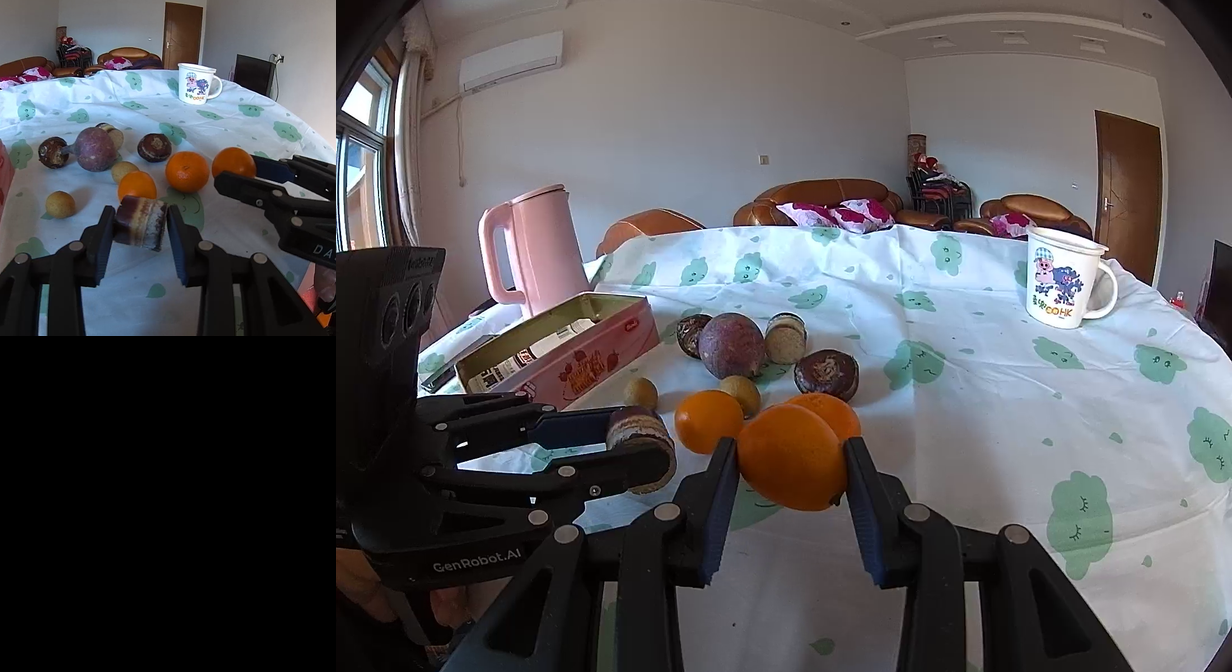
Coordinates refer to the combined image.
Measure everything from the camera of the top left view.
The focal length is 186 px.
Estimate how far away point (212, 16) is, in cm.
279.0
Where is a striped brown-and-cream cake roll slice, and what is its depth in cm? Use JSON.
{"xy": [141, 224], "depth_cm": 10.4}
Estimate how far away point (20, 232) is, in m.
0.14
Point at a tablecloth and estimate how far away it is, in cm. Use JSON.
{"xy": [252, 126], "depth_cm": 34.6}
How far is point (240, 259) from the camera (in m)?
0.07
